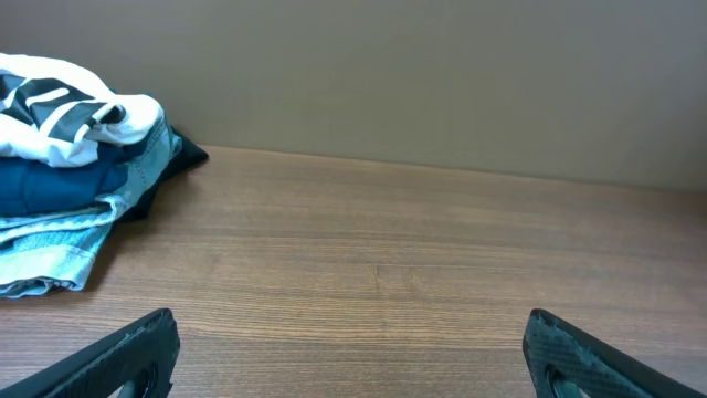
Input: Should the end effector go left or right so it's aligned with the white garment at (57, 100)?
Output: left
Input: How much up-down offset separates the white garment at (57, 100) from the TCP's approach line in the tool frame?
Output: 1.0 centimetres up
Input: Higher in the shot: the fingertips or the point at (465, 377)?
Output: the fingertips
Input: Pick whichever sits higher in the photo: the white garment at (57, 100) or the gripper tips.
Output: the white garment at (57, 100)
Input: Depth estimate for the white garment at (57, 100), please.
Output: 33.4 centimetres
